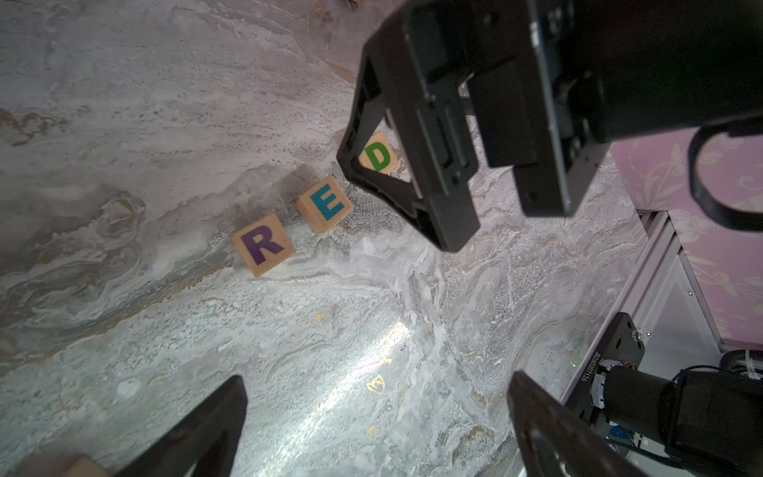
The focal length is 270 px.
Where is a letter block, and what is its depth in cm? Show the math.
Pixel: (260, 241)
Edges: (251, 224), (276, 265)
Apparent size = sqrt((276 - 251)^2 + (265 - 224)^2) = 48 px
Real size: about 2.9 cm
Depth = focal length * real size / apparent size = 270 * 2.9 / 48 = 16.3 cm
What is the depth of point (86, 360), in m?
0.156
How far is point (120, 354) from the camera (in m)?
0.162
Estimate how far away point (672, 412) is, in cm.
26.8
